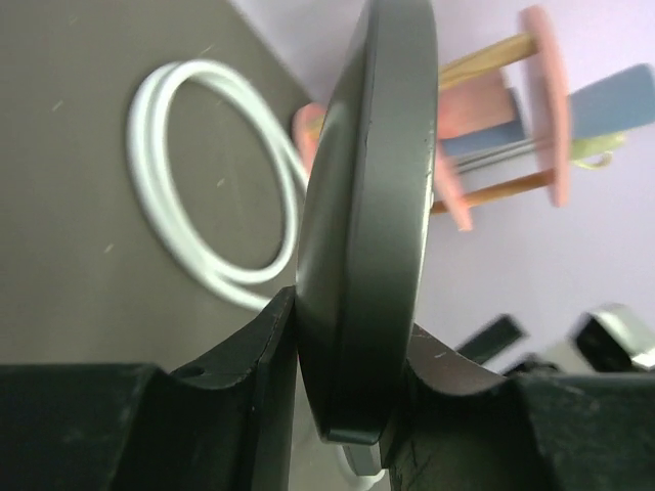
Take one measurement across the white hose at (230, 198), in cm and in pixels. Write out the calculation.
Actual size ≈ 23.6 cm
Endpoints: (151, 74), (279, 273)
Apparent size = √((279 - 151)² + (273 - 74)²) = 237 px
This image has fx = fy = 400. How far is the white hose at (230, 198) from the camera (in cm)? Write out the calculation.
Depth = focal length × actual size / apparent size = 400 × 23.6 / 237 = 39.8 cm
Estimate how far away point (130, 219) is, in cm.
31.2
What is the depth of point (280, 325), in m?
0.102
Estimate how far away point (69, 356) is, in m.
0.247
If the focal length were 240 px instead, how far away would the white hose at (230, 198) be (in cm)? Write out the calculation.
Depth = focal length × actual size / apparent size = 240 × 23.6 / 237 = 23.9 cm
